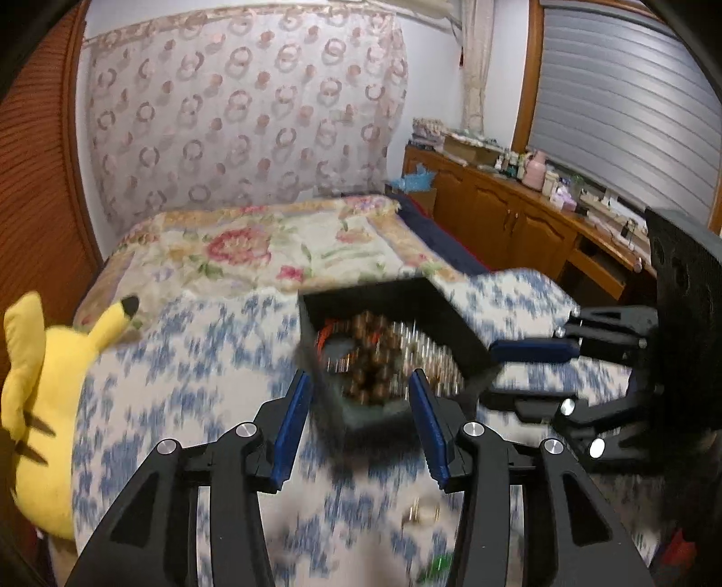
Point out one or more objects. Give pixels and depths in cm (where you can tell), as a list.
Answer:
- wooden cabinet (518, 221): 127.3 cm
- yellow plush toy (40, 388)
- floral bed (270, 244): 96.5 cm
- black open box (456, 325): 23.5 cm
- blue-flowered cloth (189, 388): 20.5 cm
- small ring (424, 513)

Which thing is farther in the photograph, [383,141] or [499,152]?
[383,141]

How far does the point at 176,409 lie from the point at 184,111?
6.256 ft

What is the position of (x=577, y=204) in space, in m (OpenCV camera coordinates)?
(1.251, -0.593, 1.156)

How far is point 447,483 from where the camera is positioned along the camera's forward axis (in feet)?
0.211

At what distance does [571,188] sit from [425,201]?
99.8cm

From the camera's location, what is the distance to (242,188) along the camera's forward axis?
1.694m

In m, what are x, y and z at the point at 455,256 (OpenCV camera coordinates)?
(0.367, -0.197, 1.022)

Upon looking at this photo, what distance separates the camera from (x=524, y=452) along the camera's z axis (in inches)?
2.73

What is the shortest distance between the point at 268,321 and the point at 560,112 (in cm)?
206.7

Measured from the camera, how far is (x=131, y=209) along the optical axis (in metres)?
1.360

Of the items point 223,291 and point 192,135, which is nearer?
point 223,291

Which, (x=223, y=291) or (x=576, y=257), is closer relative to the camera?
(x=223, y=291)

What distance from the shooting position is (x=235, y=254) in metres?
0.890

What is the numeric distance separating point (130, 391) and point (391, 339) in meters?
0.255

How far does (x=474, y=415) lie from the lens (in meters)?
0.214

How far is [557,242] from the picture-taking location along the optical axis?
108.1 cm

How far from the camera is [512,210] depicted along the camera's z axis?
4.239ft
